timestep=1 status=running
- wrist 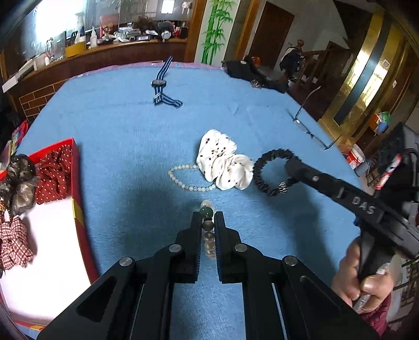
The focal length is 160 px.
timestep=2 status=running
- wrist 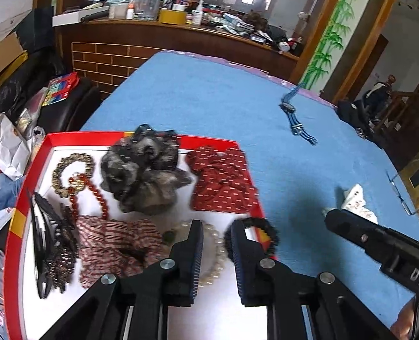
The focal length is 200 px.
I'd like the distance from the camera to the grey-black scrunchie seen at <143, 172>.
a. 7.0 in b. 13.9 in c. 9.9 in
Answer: a
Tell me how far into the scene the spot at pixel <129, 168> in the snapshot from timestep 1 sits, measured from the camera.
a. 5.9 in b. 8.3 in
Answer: b
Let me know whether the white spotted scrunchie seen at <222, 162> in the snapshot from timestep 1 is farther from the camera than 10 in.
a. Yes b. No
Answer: b
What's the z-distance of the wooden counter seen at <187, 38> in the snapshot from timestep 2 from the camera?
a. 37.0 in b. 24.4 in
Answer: b
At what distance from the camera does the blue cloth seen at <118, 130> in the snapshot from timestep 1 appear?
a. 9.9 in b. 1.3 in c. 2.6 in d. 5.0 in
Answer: a
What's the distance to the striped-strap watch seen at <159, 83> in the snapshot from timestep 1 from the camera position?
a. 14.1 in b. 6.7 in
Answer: a
